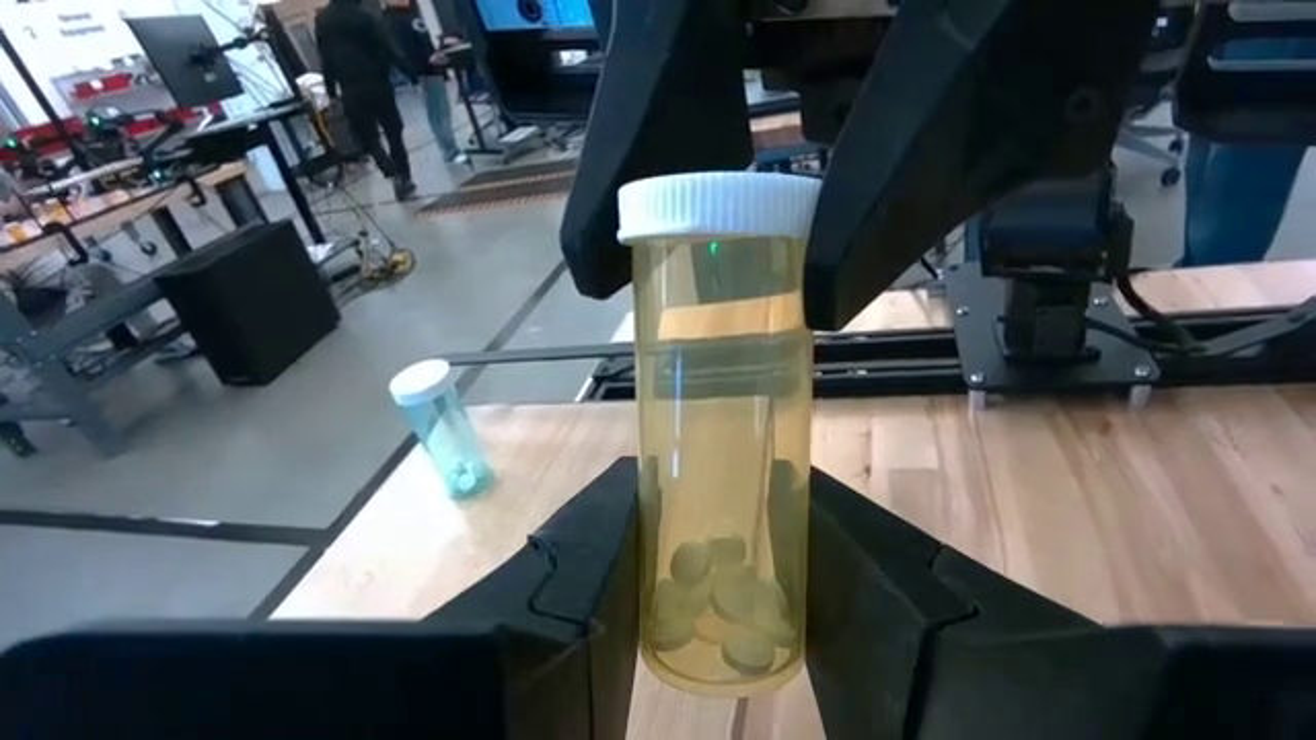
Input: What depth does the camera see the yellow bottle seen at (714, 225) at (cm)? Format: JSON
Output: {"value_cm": 7.7}
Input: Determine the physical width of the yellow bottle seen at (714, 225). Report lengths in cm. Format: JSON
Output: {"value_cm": 2.2}
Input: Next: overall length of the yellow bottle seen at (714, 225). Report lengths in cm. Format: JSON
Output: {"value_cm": 6.6}
